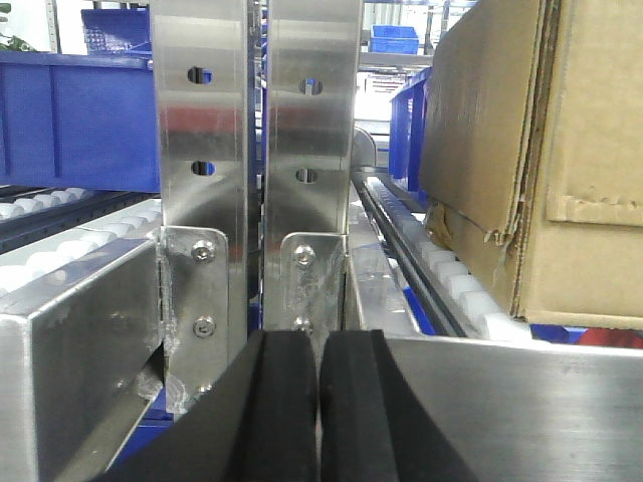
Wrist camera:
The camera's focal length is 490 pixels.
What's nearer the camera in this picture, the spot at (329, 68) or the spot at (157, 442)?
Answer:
That would be the spot at (157, 442).
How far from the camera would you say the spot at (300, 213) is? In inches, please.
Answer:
Roughly 11.2 inches.
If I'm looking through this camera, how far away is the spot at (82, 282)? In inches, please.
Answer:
I'd estimate 8.1 inches.
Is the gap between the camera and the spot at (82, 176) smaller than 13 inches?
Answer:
No
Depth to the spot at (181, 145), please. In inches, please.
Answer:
Looks like 10.5 inches.
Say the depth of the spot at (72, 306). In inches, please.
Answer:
Around 7.7 inches.
